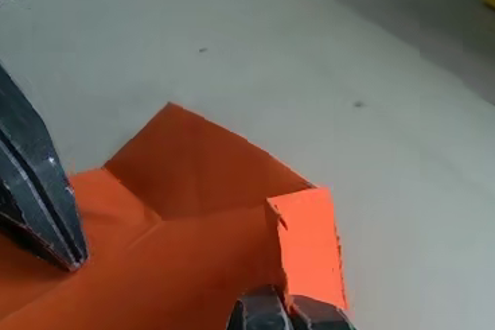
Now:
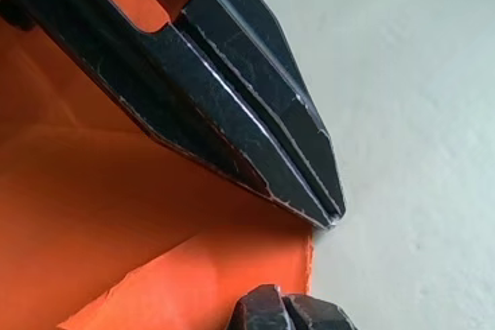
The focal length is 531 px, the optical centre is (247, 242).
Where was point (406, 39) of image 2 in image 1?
[380, 198]
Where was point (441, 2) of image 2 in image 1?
[407, 177]
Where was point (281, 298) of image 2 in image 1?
on the gripper
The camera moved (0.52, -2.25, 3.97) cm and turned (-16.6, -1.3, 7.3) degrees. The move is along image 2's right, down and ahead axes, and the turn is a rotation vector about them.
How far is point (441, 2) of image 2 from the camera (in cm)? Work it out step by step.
In image 1: (407, 177)
Lens distortion: small
Corrected for the turn = (407, 177) rotated by (16.6, 1.3, -7.3) degrees = (414, -14)
Parallax in x = 414 - 441 = -27 px
Pixels from centre = 414 - 247 = 167 px
Depth = (focal length · move right - pixels from centre · move ahead) / parallax = (531 · 0.52 - 167 · 3.97) / (-27) = (276.12 - 662.99) / (-27) = -386.87 / (-27) = 14.3 cm
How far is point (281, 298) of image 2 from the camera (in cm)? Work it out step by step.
In image 1: it moves with the camera, so can't triangulate
Estimated depth ≈ 9.6 cm
